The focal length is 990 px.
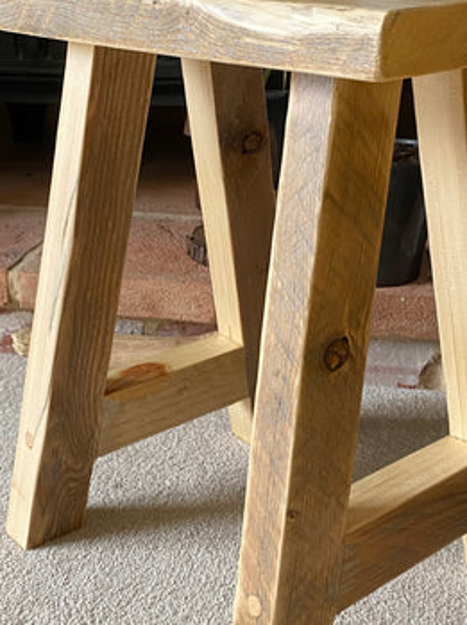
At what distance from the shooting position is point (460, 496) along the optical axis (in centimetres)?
87

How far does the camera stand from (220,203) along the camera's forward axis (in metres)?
1.01

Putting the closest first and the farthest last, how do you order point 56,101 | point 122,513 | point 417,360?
1. point 122,513
2. point 417,360
3. point 56,101

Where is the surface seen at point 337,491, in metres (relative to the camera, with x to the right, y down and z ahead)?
(0.08, 0.13, 0.74)

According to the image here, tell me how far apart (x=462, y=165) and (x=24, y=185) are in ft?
3.57

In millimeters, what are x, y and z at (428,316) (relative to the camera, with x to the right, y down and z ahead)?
(244, 4, 1261)

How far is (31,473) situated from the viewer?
3.16 feet

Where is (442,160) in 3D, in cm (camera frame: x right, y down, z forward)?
(17, -12, 81)

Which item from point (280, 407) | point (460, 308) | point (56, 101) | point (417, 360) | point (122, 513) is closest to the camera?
point (280, 407)

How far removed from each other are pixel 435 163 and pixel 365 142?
0.58 ft

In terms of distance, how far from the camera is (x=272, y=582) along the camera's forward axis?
2.42 ft

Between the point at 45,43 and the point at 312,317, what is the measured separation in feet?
3.68

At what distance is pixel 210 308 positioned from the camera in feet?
4.35

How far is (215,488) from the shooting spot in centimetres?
109

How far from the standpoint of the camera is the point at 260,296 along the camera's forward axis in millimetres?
1072

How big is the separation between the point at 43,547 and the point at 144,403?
0.56 feet

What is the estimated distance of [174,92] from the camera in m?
1.55

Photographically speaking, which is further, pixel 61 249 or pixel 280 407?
pixel 61 249

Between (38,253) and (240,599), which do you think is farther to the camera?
(38,253)

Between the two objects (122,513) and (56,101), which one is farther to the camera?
(56,101)

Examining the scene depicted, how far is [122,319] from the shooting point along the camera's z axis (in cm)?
138

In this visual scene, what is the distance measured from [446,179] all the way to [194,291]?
0.56 m

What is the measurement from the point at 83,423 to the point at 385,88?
1.56 feet
